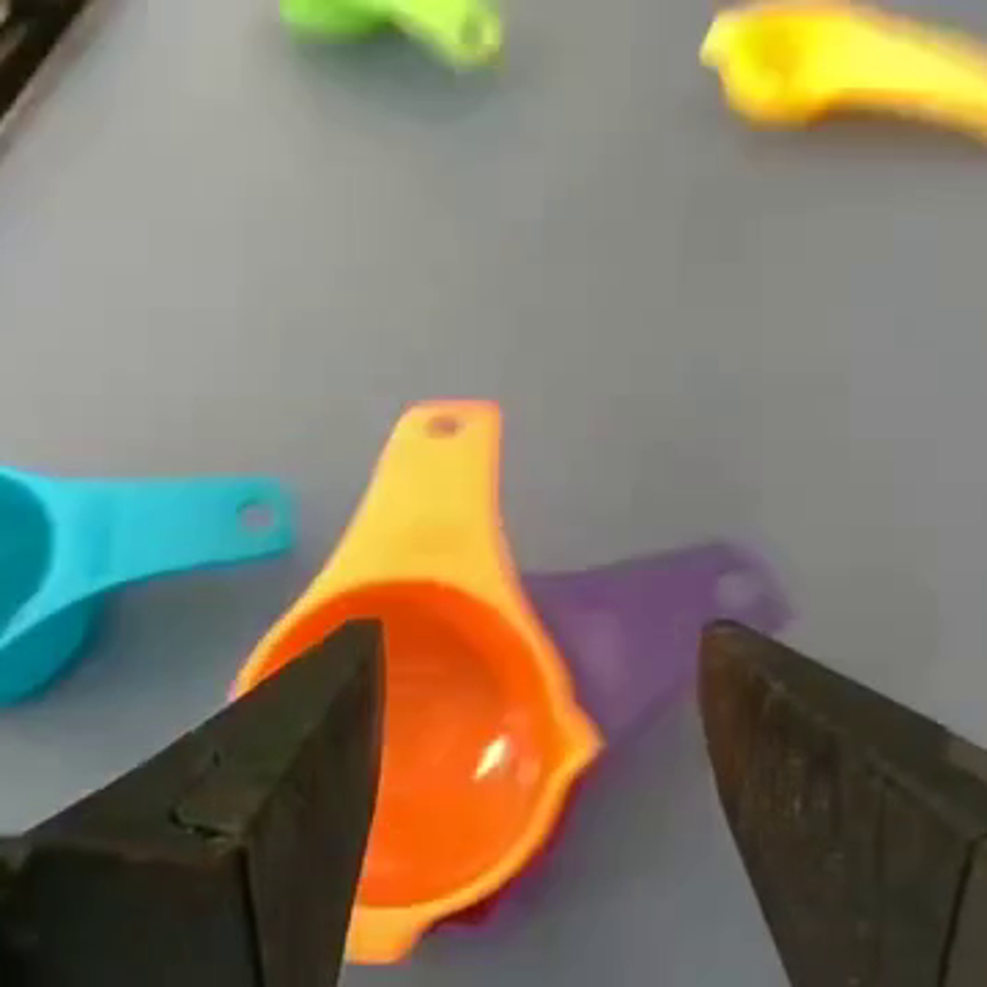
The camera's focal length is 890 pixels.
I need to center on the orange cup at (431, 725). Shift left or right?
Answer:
Left.
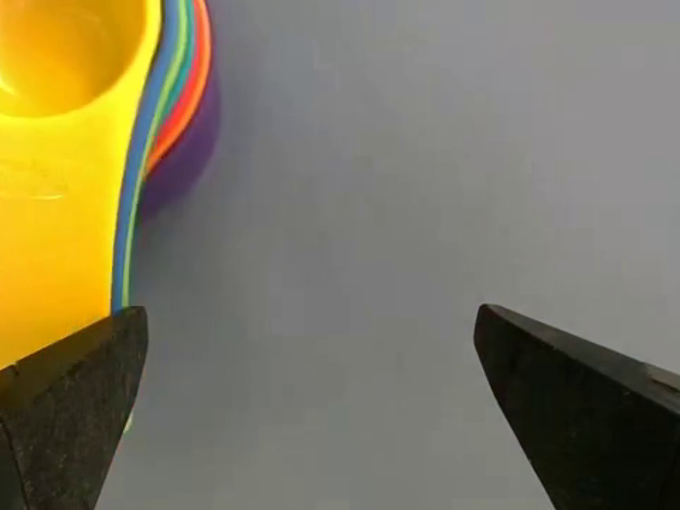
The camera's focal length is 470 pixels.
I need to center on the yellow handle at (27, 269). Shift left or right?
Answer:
Left.
